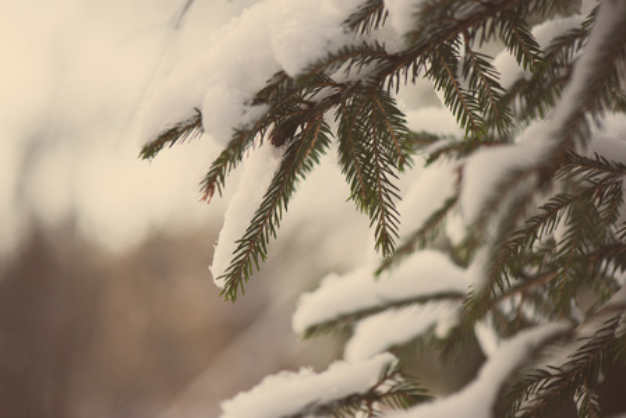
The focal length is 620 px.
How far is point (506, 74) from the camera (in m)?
0.473
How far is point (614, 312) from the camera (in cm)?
34.5
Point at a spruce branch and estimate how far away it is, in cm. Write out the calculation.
Pixel: (275, 204)
Edge pixels: (225, 298), (322, 117)
Apparent span = √((322 - 225)² + (298 - 117)²) = 205 px
True span ≈ 11.0 cm
Depth = focal length · true span / apparent span = 620 · 11.0 / 205 = 33.3 cm
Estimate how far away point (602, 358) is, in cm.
34.3
